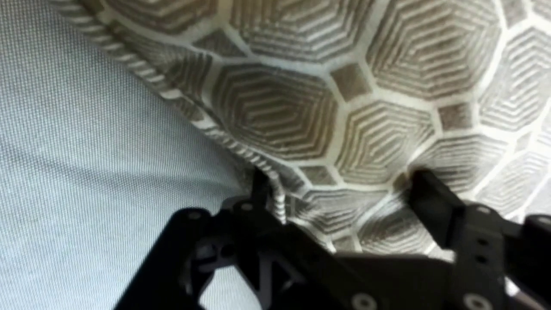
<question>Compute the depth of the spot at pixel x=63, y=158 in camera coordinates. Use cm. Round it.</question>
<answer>That's 18 cm.</answer>
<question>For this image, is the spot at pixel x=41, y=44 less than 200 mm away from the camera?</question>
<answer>yes</answer>
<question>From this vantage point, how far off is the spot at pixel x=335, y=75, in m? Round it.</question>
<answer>Around 0.12 m.</answer>
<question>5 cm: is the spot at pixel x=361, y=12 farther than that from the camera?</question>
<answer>yes</answer>
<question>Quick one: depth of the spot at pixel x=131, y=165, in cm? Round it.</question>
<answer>20 cm from the camera.</answer>
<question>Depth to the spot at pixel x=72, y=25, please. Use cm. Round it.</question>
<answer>Looks like 16 cm.</answer>
